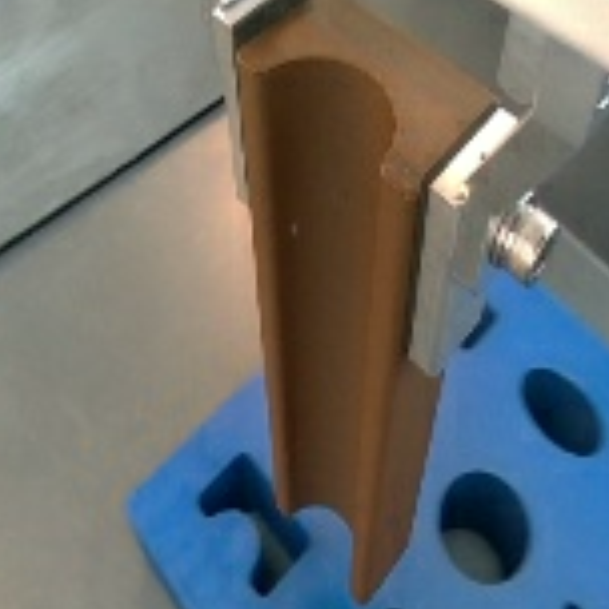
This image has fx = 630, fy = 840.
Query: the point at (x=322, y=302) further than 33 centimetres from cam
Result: No
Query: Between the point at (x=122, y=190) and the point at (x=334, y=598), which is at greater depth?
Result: The point at (x=122, y=190)
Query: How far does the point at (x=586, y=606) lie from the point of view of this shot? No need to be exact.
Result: Approximately 26 centimetres
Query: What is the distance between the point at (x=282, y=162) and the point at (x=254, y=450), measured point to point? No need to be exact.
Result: Approximately 18 centimetres
